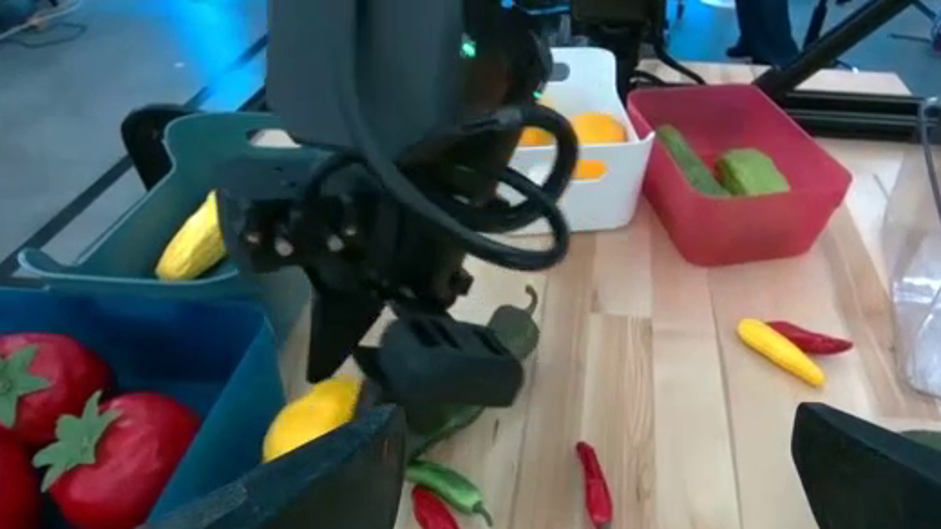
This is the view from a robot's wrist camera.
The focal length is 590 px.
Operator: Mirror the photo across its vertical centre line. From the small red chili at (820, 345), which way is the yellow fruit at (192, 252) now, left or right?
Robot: Right.
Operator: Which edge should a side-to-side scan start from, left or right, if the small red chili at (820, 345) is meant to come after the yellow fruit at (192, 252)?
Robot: Left.
